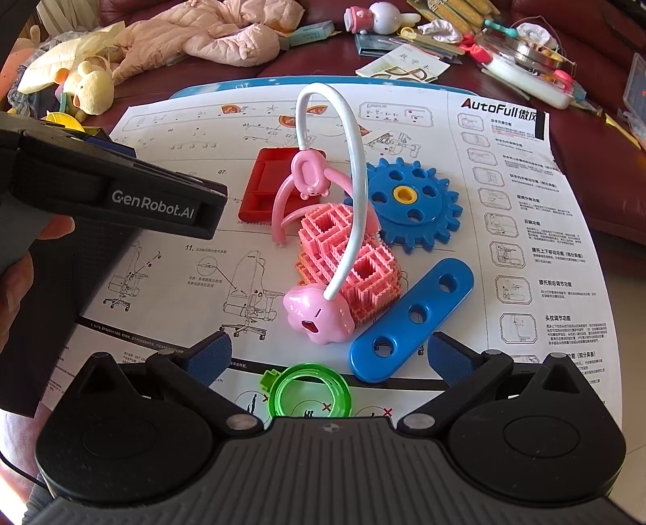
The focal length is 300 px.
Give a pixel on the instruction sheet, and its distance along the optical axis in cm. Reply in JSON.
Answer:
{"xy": [170, 283], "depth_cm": 26.5}

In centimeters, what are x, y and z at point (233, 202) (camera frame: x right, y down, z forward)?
(-10.7, -6.5, 31.3)

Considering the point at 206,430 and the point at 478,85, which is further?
the point at 478,85

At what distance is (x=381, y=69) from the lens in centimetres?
50.3

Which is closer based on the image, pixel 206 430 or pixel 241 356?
pixel 206 430

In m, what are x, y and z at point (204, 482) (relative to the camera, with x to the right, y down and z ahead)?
(-0.021, 0.037, 0.038)

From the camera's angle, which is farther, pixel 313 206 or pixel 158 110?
pixel 158 110

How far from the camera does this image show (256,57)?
0.586 meters

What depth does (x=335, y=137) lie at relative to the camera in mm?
365

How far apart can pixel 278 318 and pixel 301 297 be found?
0.061m

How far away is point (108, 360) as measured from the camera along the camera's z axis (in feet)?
0.229

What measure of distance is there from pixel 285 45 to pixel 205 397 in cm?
86.9

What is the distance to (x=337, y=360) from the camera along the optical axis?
231mm

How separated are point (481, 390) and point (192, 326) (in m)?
0.240

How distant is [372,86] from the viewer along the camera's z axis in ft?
1.305

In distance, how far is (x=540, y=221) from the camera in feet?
0.976

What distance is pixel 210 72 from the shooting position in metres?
0.573

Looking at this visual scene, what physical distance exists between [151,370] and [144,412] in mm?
27

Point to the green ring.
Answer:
[309, 396]
